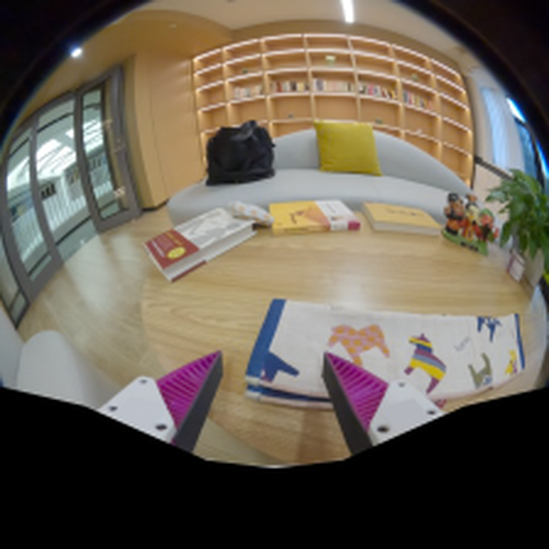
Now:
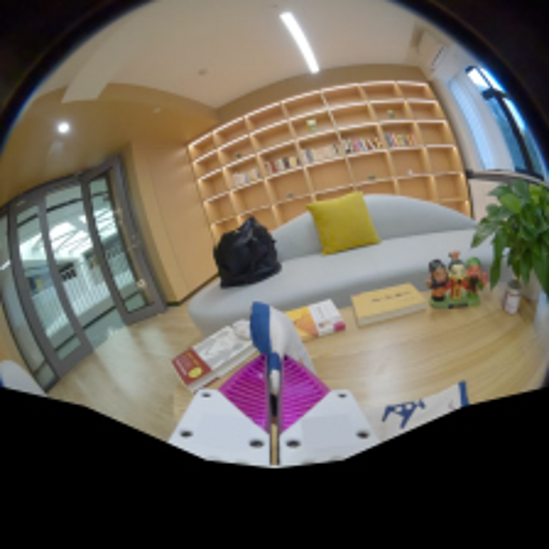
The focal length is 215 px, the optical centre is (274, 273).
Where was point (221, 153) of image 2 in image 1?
[227, 67]
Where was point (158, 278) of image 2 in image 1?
[137, 182]
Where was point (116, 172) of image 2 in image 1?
[113, 82]
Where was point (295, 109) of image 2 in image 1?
[316, 43]
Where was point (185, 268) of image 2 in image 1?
[166, 173]
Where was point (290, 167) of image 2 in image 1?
[297, 91]
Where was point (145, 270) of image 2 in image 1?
[126, 176]
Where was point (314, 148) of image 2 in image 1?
[327, 80]
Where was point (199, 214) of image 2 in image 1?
[191, 122]
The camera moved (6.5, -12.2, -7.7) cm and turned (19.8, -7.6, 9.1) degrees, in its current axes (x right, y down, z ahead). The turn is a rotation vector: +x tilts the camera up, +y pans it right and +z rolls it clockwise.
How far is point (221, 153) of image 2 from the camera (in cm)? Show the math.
In image 1: (227, 67)
Lens distortion: too large to triangulate
Estimated depth ≈ 271.4 cm
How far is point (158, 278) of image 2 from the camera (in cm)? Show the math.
In image 1: (137, 182)
Lens distortion: too large to triangulate
Estimated depth ≈ 235.1 cm
